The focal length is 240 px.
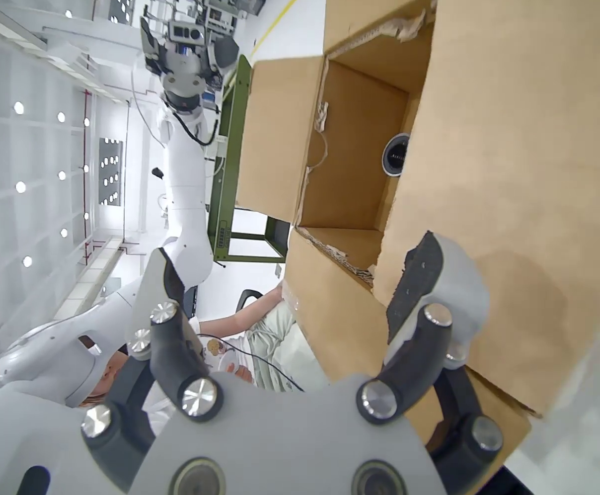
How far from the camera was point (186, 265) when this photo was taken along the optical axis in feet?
1.576

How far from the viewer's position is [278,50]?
8.178 ft

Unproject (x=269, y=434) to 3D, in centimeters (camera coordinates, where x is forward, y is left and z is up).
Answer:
(5.5, 0.7, -4.4)

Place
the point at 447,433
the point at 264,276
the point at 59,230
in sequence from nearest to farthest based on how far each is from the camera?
1. the point at 447,433
2. the point at 264,276
3. the point at 59,230

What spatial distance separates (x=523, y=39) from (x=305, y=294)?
0.294 metres

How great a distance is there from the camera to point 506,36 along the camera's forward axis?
0.107m

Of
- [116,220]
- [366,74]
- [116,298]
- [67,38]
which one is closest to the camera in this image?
[366,74]

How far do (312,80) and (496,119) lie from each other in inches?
9.73

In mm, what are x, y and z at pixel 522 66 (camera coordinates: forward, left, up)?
(103, -113, 91)

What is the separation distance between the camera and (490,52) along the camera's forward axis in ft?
0.381

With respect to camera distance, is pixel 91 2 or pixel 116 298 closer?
pixel 116 298

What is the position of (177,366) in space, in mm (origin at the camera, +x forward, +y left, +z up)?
(67, 35, -34)

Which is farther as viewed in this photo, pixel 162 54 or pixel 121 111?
pixel 121 111

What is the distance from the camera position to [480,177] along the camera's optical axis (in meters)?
0.128

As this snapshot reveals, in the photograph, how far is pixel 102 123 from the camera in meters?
5.393

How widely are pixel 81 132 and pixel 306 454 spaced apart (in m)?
8.209

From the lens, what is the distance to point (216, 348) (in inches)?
30.73

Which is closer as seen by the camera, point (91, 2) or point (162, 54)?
point (162, 54)

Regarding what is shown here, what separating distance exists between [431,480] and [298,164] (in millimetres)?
326

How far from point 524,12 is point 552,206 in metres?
0.101

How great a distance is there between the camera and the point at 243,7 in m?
3.165

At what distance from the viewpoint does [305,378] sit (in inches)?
27.58

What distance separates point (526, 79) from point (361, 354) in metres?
0.223
